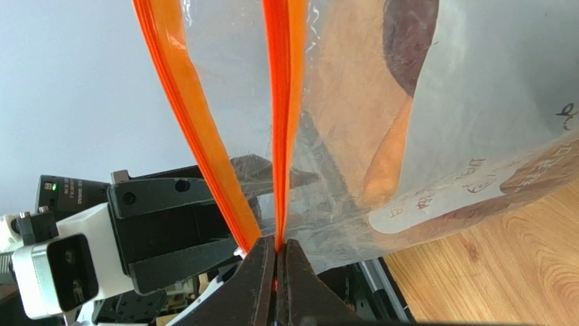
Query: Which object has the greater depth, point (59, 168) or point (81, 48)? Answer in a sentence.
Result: Point (59, 168) sits farther back.
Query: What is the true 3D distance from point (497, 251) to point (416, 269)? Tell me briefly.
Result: Best guess: 10.8 centimeters.
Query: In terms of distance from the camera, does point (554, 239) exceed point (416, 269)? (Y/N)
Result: N
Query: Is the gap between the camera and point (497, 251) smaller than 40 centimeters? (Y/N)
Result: Y
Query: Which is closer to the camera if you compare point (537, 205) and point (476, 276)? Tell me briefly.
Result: Point (537, 205), I think.
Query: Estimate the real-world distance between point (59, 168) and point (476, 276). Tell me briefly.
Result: Estimated: 61.7 centimeters.
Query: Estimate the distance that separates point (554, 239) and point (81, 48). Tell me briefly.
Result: ~55.8 centimeters
